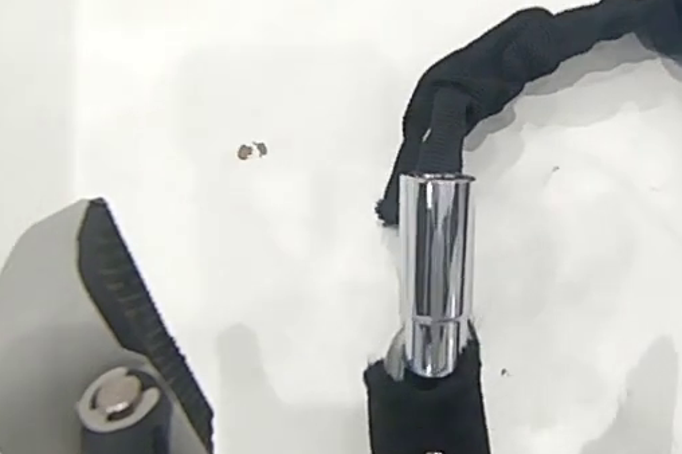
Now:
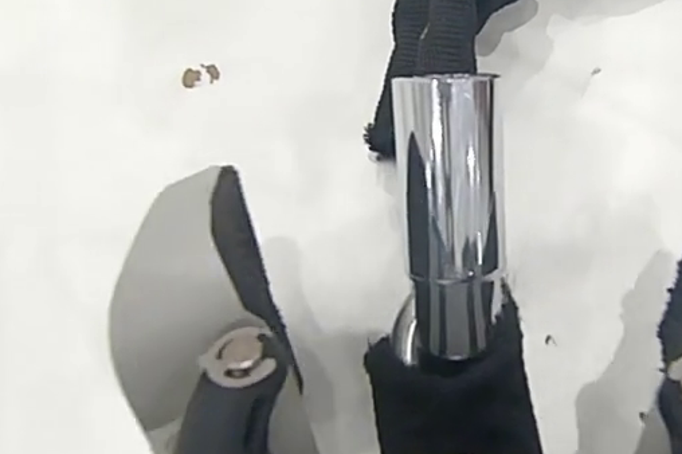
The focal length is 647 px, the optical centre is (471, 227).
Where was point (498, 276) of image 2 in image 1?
[465, 319]
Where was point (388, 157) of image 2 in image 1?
[392, 225]
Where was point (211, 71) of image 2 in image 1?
[260, 148]
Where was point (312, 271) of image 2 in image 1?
[324, 307]
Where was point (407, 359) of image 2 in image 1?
[396, 376]
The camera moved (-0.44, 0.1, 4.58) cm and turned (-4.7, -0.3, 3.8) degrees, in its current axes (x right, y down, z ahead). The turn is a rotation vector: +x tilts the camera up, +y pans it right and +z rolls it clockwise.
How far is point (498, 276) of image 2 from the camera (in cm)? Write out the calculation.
Match in image 1: (465, 319)
Lens distortion: small
Without the rotation = (465, 319) rotated by (4.7, 0.3, -3.8) degrees = (473, 265)
Parallax in x = 473 - 498 = -25 px
Pixels from centre = 473 - 471 = 2 px
Depth = (focal length * move right - pixels from centre * move ahead) / parallax = (647 * (-0.44) - 2 * 4.58) / (-25) = (-284.68 - 9.16) / (-25) = -293.84 / (-25) = 11.8 cm
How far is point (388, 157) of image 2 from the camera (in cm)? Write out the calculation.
Match in image 1: (392, 225)
Lens distortion: small
Without the rotation = (392, 225) rotated by (4.7, 0.3, -3.8) degrees = (393, 177)
Parallax in y = 177 - 157 = 20 px
Pixels from centre = 177 - 227 = -50 px
Depth = (focal length * move down - pixels from centre * move ahead) / parallax = (647 * 0.1 - (-50) * 4.58) / 20 = (64.7 - (-229)) / 20 = 293.7 / 20 = 14.7 cm
